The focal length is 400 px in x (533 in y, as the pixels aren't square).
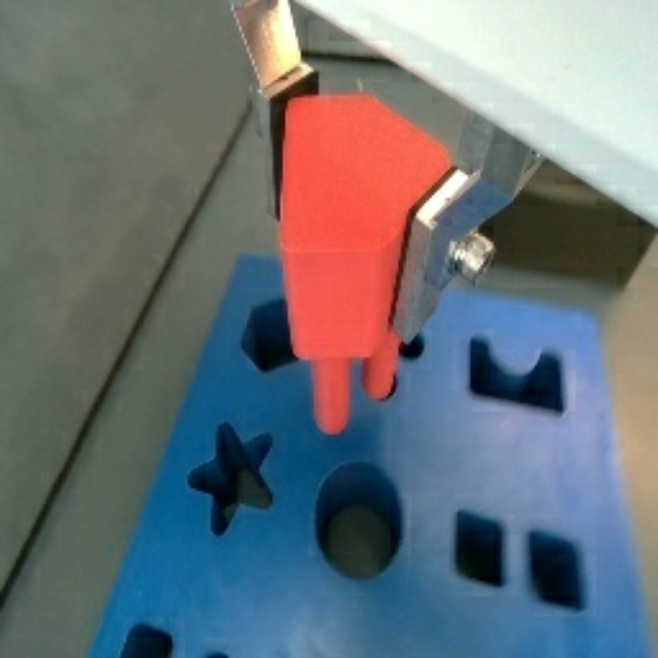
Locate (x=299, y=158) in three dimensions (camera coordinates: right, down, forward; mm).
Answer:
(-7, -40, 123)

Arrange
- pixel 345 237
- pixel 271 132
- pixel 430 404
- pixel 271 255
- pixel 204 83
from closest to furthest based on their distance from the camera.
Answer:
1. pixel 345 237
2. pixel 271 132
3. pixel 430 404
4. pixel 271 255
5. pixel 204 83

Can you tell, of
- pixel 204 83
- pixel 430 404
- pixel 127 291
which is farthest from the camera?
pixel 204 83

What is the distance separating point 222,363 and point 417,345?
0.119m

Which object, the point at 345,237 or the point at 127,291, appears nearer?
the point at 345,237

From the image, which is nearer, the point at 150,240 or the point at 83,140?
the point at 83,140

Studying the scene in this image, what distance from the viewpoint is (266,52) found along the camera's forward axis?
0.133m

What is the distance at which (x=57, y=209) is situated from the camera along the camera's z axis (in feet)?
0.851

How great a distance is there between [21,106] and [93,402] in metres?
0.147

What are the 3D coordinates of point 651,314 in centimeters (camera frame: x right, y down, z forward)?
(24.5, -0.9, 29.5)

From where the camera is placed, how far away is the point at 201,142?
0.388 m

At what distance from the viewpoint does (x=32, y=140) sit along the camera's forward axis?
24.1 centimetres

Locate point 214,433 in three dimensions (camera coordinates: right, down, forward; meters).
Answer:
(-0.059, 0.042, 0.224)

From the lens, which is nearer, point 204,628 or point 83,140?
point 204,628

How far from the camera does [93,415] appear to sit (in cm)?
29.0

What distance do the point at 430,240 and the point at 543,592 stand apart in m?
0.176

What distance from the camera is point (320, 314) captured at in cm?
12.1

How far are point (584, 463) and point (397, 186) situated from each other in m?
0.160

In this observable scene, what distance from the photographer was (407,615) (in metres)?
0.176

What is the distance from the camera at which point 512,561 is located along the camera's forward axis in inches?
7.18

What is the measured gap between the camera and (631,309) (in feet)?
0.979

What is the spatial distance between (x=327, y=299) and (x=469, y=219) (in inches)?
1.68

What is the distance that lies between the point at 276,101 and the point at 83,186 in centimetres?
20.7
